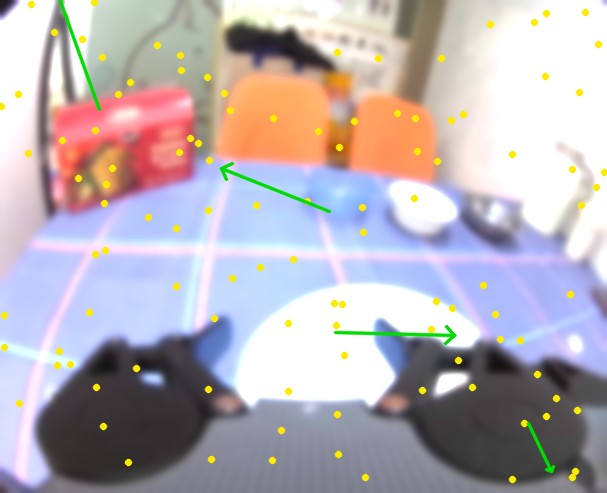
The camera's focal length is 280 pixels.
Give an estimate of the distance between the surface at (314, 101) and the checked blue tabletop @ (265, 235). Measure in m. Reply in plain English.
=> The surface at (314, 101) and the checked blue tabletop @ (265, 235) are 0.695 meters apart.
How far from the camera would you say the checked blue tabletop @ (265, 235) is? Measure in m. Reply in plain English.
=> The z-distance from the camera to the checked blue tabletop @ (265, 235) is 0.347 meters.
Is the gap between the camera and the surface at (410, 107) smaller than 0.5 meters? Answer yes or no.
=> no
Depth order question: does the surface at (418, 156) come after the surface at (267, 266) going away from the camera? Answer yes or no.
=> yes
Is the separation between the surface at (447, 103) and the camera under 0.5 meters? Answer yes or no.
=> no
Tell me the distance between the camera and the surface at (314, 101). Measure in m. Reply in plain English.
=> The estimated depth of the surface at (314, 101) from the camera is 0.847 meters.
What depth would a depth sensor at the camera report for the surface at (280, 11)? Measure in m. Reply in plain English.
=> The depth of the surface at (280, 11) is 0.946 meters.
